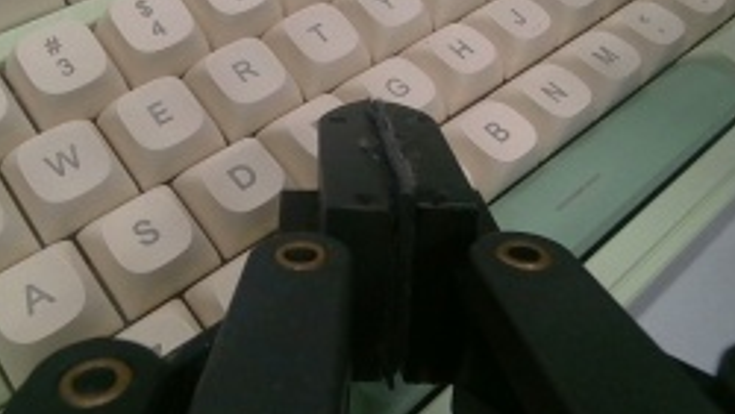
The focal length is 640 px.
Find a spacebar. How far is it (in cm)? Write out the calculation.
Location: (568, 204)
Edge pixels: (599, 125), (650, 192)
Size in the image = sqrt((650 - 599)^2 + (192 - 125)^2) = 84 px
True size ≈ 1.7 cm
Distance from the camera = focal length * true size / size in the image = 640 * 1.7 / 84 = 13.0 cm
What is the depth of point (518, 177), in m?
0.126
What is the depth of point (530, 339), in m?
0.059
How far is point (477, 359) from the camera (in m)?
0.072
